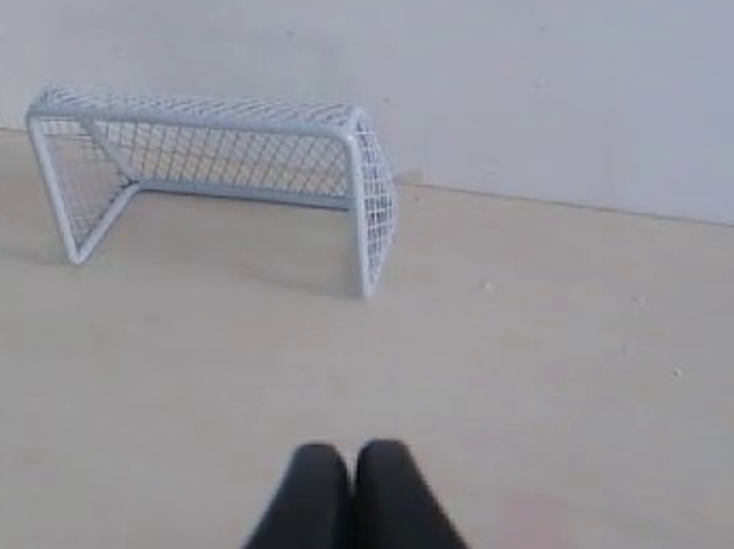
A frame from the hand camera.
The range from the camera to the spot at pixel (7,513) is 54 centimeters.
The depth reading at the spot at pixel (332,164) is 70 centimeters.
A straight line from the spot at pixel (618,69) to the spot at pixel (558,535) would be 27 centimeters long.
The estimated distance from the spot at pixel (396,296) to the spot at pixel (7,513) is 25 centimeters.
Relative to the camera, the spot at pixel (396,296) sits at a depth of 64 centimeters.
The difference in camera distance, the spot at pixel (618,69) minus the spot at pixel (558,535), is 11 centimeters.
